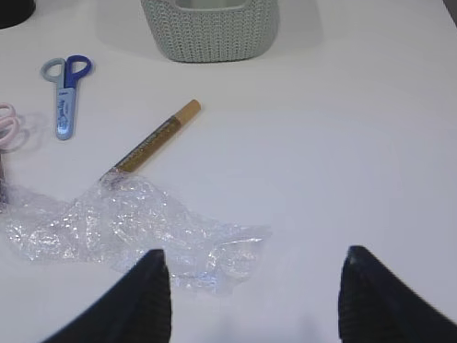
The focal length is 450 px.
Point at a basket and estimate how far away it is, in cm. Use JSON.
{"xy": [212, 12], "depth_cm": 45.9}
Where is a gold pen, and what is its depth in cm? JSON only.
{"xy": [169, 128], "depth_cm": 44.5}
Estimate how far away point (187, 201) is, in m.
0.40
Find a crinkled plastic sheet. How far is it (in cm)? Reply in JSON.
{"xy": [123, 218], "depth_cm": 39.2}
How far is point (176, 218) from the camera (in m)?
0.39
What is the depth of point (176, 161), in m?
0.43
